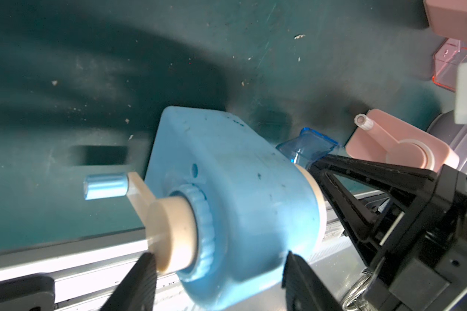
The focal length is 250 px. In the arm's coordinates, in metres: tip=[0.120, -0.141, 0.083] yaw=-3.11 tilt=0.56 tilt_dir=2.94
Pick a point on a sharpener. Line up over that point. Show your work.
Sharpener: at (238, 196)
Going straight down, the gripper lands at: (221, 270)
Error right in the image ≈ 0.011 m
Error up in the image ≈ 0.027 m
Image right, in the arm's axes = (cos(yaw), sin(yaw)) = (cos(-3.11), sin(-3.11)) = (-1.000, -0.032)
Image up, in the arm's axes = (-sin(yaw), cos(yaw)) = (0.032, -1.000)
Move = error right × image right + error up × image up = 0.011 × (-1.000, -0.032) + 0.027 × (0.032, -1.000) = (-0.010, -0.027) m
Goal = tip + move = (0.120, -0.141) + (-0.010, -0.027) = (0.110, -0.168) m
Distance to move = √((-0.010)² + (-0.027)²) = 0.029 m
Already lined up (within 0.02 m)? 0.029 ≥ 0.02, so no
